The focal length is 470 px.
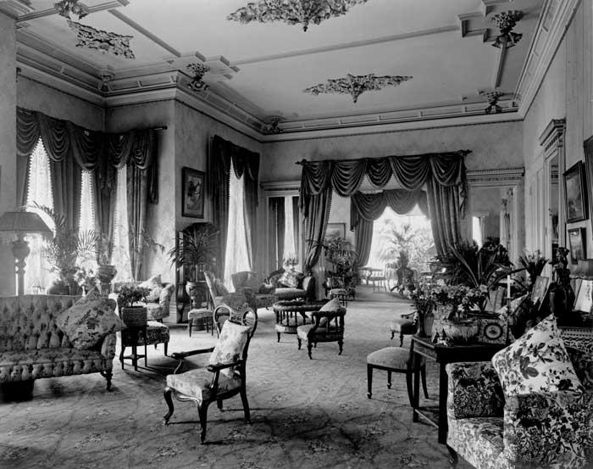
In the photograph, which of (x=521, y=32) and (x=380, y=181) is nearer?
(x=521, y=32)

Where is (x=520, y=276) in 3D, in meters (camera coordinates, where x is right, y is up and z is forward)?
(3.74, -0.71, 7.90)

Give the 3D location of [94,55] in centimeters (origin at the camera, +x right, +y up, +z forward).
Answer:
(-315, 279, 738)

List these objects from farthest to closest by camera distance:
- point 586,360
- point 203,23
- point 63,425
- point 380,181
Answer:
point 380,181 > point 203,23 > point 63,425 > point 586,360

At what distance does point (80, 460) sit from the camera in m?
3.19

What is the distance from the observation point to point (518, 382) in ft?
8.61

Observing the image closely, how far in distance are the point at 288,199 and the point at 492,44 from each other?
22.7 feet

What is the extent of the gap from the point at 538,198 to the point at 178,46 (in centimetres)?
629

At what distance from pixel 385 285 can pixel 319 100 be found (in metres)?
7.81

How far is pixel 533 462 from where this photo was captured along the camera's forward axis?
2.28 m

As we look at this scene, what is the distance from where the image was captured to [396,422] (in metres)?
3.88

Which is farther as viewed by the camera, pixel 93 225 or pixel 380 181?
pixel 380 181

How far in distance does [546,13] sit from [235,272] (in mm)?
7540

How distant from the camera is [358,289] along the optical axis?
618 inches

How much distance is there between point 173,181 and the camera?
845 centimetres

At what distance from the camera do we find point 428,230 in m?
16.3

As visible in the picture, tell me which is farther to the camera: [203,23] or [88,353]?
[203,23]

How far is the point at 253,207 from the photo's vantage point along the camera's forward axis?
1122 cm

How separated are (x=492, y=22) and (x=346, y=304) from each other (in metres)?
6.82

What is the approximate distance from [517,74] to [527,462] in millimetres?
7456

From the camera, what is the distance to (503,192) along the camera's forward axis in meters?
12.3

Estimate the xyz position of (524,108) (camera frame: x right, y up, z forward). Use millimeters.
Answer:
(4439, 2454, 9195)

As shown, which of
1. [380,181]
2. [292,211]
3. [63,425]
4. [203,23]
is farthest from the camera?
[292,211]
